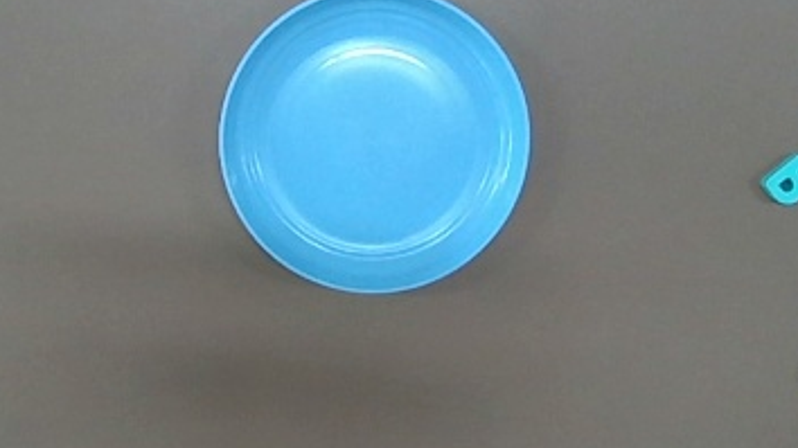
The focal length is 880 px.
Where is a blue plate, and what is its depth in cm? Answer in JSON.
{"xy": [377, 115], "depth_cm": 57.0}
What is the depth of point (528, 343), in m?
0.605
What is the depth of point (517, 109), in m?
0.552
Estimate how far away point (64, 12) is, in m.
0.566
